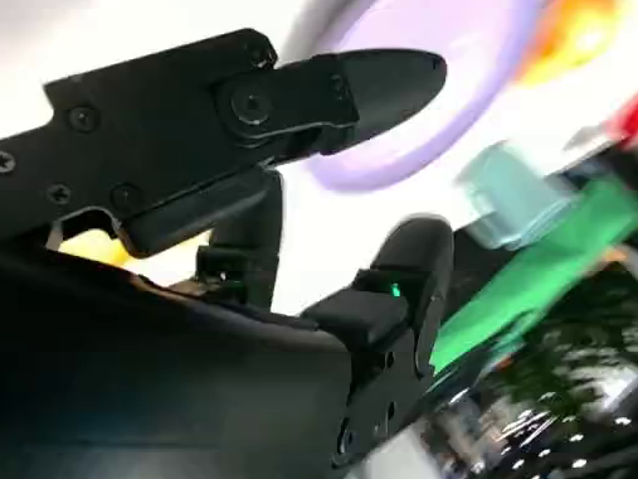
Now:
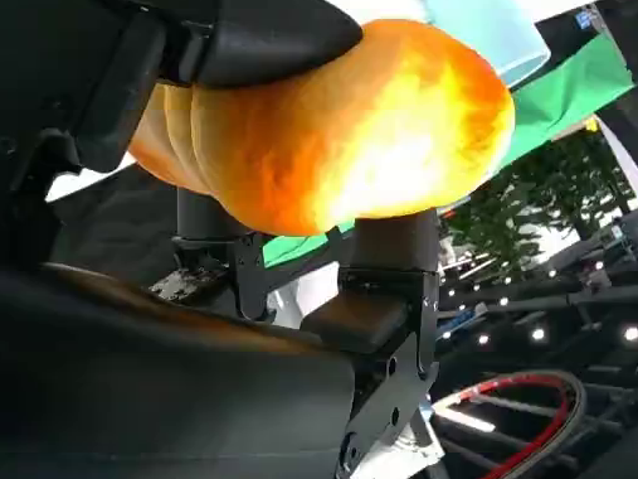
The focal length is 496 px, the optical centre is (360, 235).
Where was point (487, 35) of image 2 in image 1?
[522, 191]
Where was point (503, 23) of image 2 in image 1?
[532, 180]
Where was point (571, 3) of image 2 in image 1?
[569, 159]
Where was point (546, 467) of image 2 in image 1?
out of view
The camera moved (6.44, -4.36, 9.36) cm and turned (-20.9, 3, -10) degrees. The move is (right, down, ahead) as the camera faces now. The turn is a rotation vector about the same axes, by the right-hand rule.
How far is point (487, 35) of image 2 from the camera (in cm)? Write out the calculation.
Same point in image 1: (522, 191)
Lens distortion: small
With the camera's turn undone = (522, 191) rotated by (20.9, -3, 10) degrees = (530, 28)
Disparity in x = 530 - 487 = 43 px
Pixels from centre = 530 - 360 = 170 px
Depth = (focal length * move right - pixels from centre * move ahead) / disparity = (496 * 6.44 - 170 * 9.36) / 43 = (3194.24 - 1591.2) / 43 = 1603.04 / 43 = 37.3 cm
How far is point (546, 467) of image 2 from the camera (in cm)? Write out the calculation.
Same point in image 1: out of view, so can't triangulate
Depth by eye: about 382.2 cm
